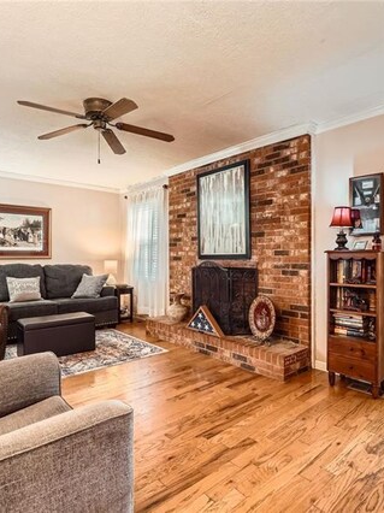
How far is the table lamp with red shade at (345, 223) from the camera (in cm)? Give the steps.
Endpoints: (345, 206), (345, 249)
Real size ≈ 36.1 cm
Size in the image = 249 − 206 = 43 px
Focal length ≈ 330 px
Depth = focal length × real size / size in the image = 330 × 36.1 / 43 = 277.0 cm
